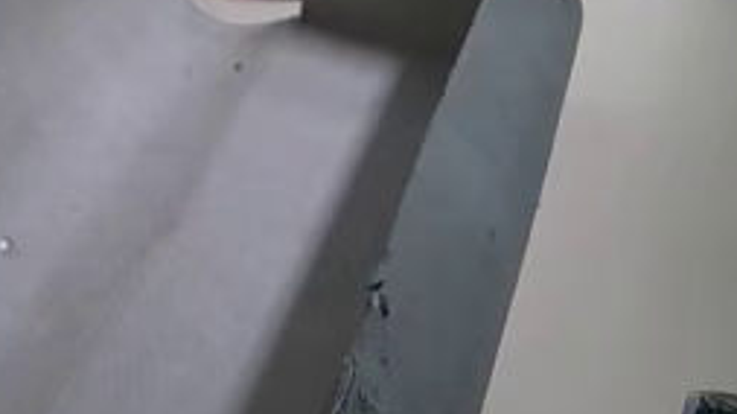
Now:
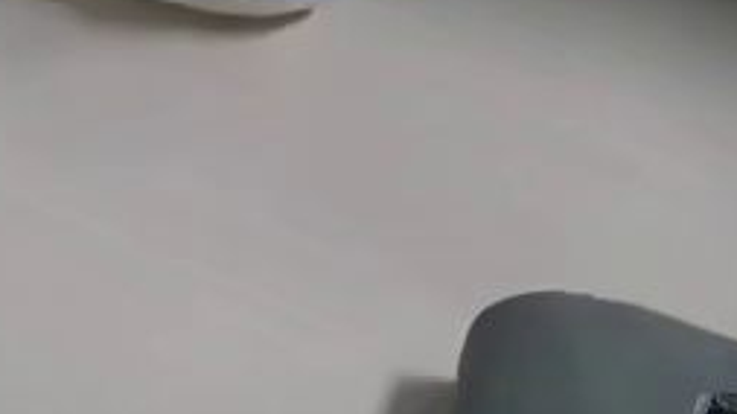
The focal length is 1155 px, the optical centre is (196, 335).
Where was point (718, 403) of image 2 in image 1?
on the gripper
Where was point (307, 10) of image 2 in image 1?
out of view
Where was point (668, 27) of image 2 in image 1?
out of view
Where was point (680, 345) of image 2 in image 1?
out of view
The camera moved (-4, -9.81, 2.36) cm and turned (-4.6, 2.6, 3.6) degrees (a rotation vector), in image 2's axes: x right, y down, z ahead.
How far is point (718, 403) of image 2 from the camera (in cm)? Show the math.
In image 1: it moves with the camera, so can't triangulate
Depth: about 9.9 cm
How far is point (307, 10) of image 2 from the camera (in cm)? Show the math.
In image 1: out of view, so can't triangulate
Depth: about 32.2 cm
